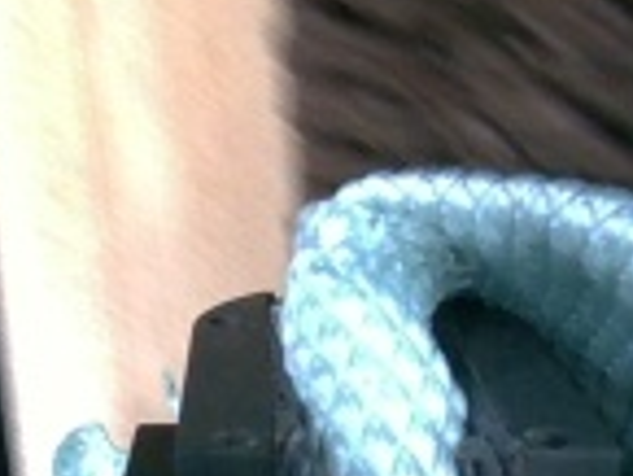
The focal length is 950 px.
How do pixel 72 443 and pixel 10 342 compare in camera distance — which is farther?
pixel 10 342

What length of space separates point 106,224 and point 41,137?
20mm

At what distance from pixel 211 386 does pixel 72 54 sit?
0.097m

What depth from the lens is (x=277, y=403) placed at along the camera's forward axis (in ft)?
0.258

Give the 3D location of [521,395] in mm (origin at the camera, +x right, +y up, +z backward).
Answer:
(17, -13, -79)

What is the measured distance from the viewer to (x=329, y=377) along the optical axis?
81 millimetres

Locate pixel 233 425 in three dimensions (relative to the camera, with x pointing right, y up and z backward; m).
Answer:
(-0.007, -0.015, -0.075)

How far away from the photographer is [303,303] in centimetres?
8.6

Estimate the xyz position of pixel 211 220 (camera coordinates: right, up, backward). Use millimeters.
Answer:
(-16, 2, -147)

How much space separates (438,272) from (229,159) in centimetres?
6.8

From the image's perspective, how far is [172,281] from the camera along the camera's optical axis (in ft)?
0.468

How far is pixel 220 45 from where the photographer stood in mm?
161

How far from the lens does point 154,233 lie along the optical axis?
146 millimetres

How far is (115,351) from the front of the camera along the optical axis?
0.454 feet

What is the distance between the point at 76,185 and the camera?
0.494 feet

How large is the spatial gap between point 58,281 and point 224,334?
0.061 meters

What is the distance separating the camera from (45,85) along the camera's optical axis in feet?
0.522

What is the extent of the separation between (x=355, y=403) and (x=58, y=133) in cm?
9.4

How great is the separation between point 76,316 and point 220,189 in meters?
0.030
